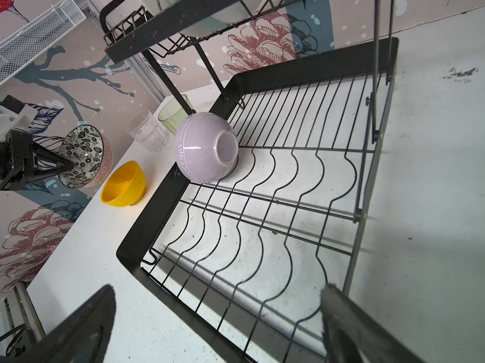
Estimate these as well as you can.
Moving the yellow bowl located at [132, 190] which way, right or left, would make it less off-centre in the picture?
right
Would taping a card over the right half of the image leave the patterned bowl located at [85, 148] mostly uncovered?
yes
